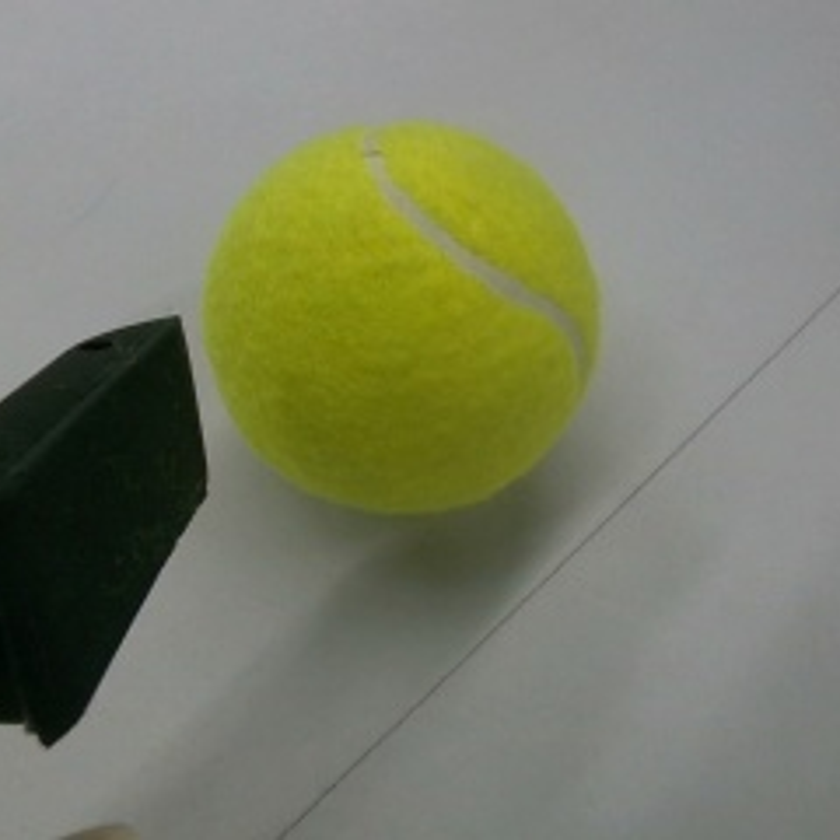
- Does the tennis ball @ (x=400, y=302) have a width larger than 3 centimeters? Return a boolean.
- true
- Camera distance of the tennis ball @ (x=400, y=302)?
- ~0.104 meters
